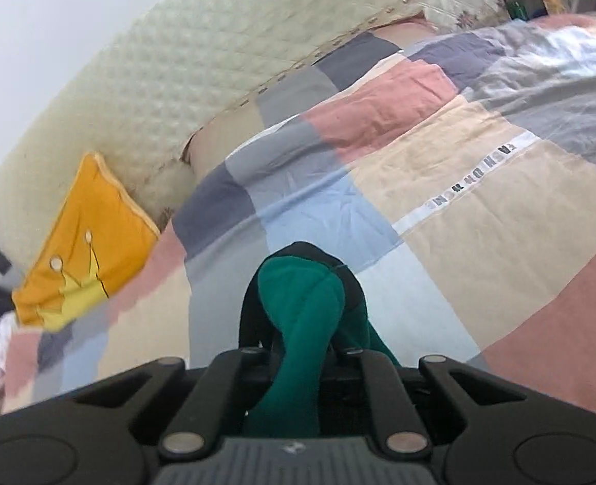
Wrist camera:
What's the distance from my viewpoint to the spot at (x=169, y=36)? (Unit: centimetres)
83.2 centimetres
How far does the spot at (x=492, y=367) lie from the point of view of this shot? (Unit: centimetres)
26.9 centimetres
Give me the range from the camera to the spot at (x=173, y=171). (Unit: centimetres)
97.7 centimetres
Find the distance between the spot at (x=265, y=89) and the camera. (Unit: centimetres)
88.7 centimetres
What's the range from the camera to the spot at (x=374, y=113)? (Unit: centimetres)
60.5 centimetres
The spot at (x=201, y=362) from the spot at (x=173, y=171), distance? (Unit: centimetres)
64.2 centimetres
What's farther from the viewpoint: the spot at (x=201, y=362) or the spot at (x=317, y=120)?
The spot at (x=317, y=120)
